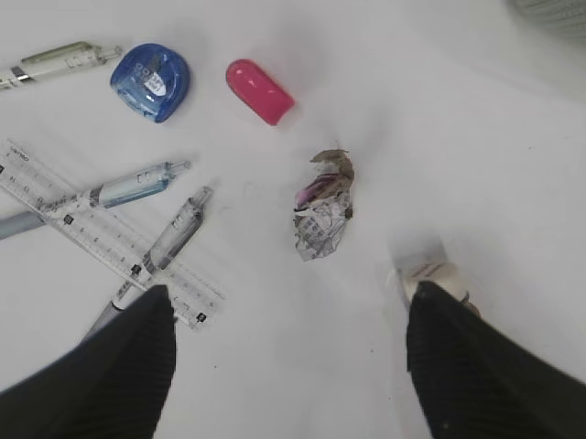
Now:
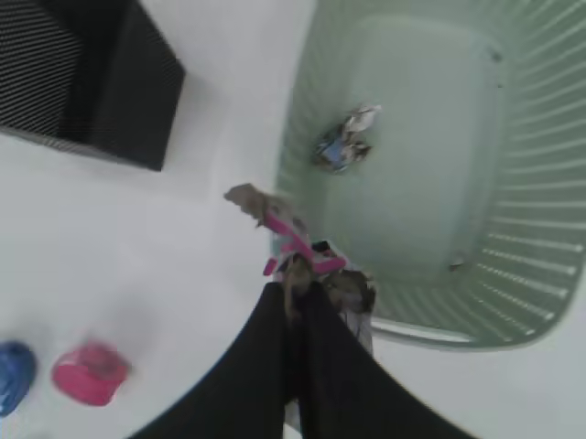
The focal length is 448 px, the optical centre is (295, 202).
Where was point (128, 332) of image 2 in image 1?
[293, 59]
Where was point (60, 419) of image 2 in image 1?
[207, 141]
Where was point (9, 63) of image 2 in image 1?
out of view
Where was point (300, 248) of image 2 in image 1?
moved
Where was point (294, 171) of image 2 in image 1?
out of view
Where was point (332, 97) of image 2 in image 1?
out of view
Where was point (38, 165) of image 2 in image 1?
out of view
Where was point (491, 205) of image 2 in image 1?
out of view
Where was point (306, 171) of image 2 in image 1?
out of view
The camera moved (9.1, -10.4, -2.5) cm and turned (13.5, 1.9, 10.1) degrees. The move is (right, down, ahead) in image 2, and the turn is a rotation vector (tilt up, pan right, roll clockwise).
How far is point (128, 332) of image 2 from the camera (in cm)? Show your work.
Match in image 1: (293, 59)
Lens distortion: small
Without the rotation = (293, 59) rotated by (-13.5, -1.9, -10.1) degrees = (264, 172)
Shift in y = 172 - 332 = -160 px
Pixels from centre = 172 - 202 = -30 px
Depth = (focal length * move down - pixels from centre * move ahead) / shift = (448 * (-10.4) - (-30) * (-2.5)) / (-160) = (-4659.2 - 75) / (-160) = -4734.2 / (-160) = 29.6 cm
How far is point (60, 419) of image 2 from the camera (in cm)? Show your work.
Match in image 1: (207, 141)
Lens distortion: small
Without the rotation = (207, 141) rotated by (-13.5, -1.9, -10.1) degrees = (191, 264)
Shift in y = 264 - 419 = -155 px
Pixels from centre = 264 - 202 = 62 px
Depth = (focal length * move down - pixels from centre * move ahead) / shift = (448 * (-10.4) - 62 * (-2.5)) / (-155) = (-4659.2 - (-155)) / (-155) = -4504.2 / (-155) = 29.1 cm
